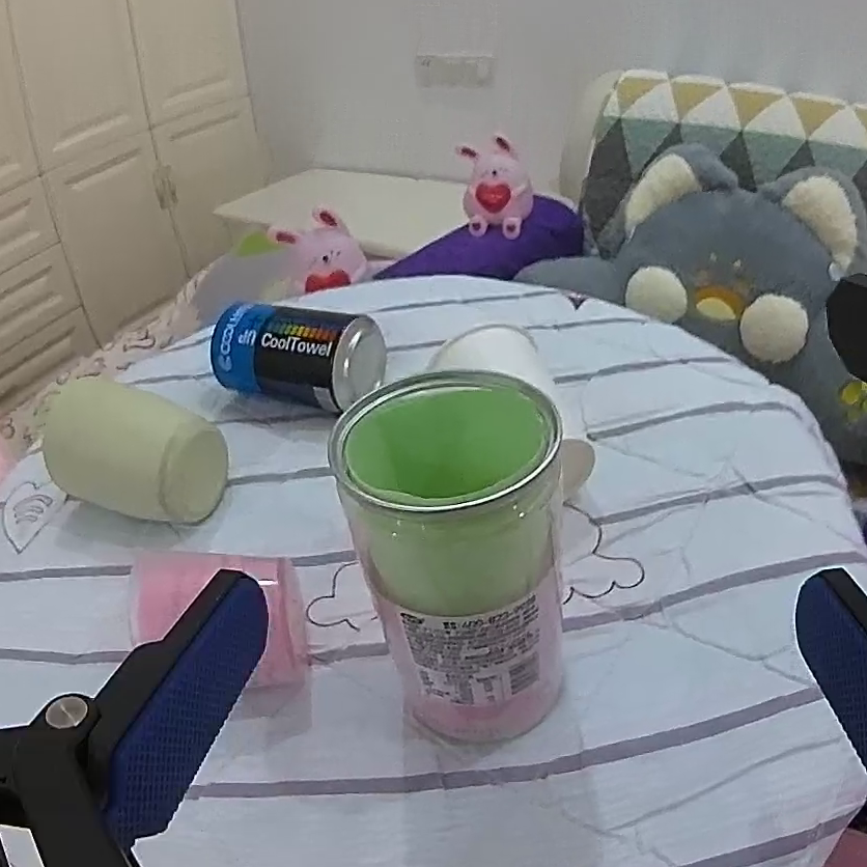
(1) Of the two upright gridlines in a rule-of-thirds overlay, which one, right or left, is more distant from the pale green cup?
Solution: right
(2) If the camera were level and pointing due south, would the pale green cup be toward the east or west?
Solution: east
